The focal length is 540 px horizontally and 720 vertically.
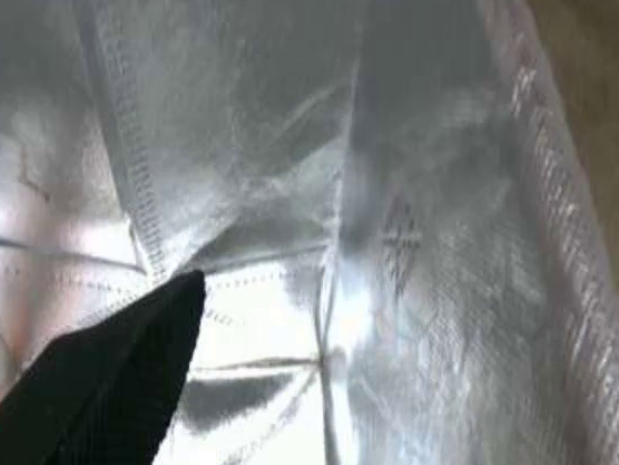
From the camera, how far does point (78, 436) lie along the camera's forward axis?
0.07 metres

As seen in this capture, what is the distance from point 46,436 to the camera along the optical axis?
0.238ft

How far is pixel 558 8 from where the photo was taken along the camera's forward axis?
2.058 ft

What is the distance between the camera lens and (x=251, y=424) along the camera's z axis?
341mm
